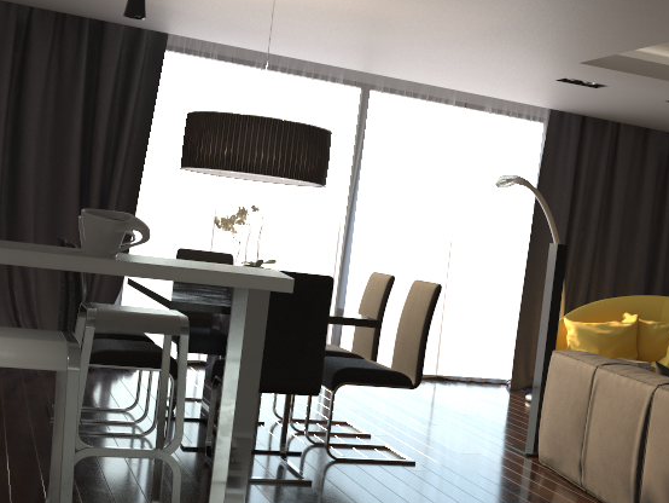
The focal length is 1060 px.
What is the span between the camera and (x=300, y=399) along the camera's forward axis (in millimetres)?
7445

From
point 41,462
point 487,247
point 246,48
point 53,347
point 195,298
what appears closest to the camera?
point 53,347

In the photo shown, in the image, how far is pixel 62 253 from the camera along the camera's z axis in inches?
116

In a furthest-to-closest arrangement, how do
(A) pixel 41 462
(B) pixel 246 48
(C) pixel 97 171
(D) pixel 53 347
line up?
(B) pixel 246 48 > (C) pixel 97 171 > (A) pixel 41 462 > (D) pixel 53 347

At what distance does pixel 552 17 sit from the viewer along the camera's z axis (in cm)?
585

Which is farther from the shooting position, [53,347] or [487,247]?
[487,247]

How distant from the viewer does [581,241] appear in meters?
9.66

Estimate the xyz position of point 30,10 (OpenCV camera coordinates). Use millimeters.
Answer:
(-2194, -1747, 7817)

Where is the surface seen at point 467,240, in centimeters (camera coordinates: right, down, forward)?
(120, -10, 948)

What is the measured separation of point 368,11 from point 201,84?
2503 millimetres

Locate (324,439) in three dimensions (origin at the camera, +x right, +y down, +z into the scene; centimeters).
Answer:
(-6, 107, 605)

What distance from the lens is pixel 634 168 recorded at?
9856mm

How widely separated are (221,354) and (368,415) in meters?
1.54

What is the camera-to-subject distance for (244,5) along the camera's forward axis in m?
6.58

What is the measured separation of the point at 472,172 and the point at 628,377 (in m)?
4.74

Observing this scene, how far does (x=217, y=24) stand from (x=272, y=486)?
12.0 ft

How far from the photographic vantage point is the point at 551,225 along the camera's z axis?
845 cm

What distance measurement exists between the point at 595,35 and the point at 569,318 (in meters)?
2.87

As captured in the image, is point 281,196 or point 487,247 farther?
point 487,247

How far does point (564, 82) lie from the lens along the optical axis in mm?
7834

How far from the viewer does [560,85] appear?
796cm

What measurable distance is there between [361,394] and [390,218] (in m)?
1.84

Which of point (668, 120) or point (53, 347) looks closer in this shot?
point (53, 347)
